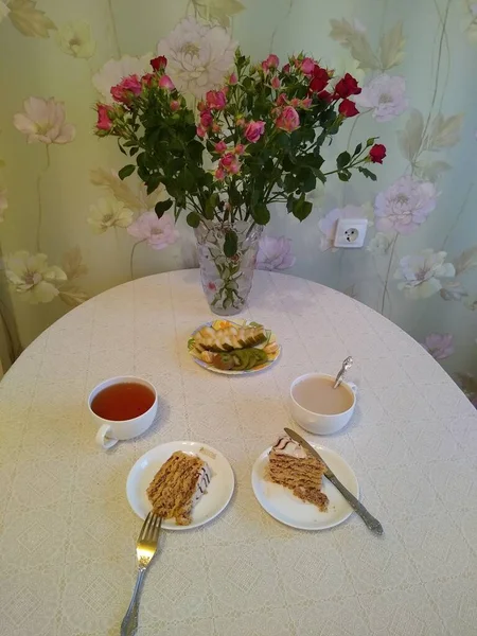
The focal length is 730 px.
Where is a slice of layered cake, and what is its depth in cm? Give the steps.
Pixel: (297, 471)
Edges: (275, 444), (327, 508)
Size in the image = √((327 − 275)² + (508 − 444)²) = 82 px
Actual size ≈ 13.0 cm
Distance from the camera = focal length × actual size / size in the image = 730 × 13.0 / 82 = 115.7 cm
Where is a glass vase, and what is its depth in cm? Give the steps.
Pixel: (225, 268)
Edges: (225, 315), (229, 223)
Size in the image = √((229 − 225)² + (315 − 223)²) = 92 px
Actual size ≈ 19.6 cm
Distance from the camera = focal length × actual size / size in the image = 730 × 19.6 / 92 = 155.5 cm
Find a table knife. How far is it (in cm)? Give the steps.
Pixel: (339, 486)
Edges: (289, 428), (382, 533)
Size in the image = √((382 − 289)² + (533 − 428)²) = 140 px
Actual size ≈ 21.1 cm
Distance from the camera = focal length × actual size / size in the image = 730 × 21.1 / 140 = 110.0 cm
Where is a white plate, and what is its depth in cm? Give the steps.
Pixel: (300, 508)
Edges: (255, 495), (358, 495)
Size in the image = 358 − 255 = 103 px
Actual size ≈ 15.8 cm
Distance from the camera = focal length × actual size / size in the image = 730 × 15.8 / 103 = 112.0 cm
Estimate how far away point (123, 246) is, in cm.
182.6
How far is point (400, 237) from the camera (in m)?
1.91
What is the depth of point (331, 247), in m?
1.90
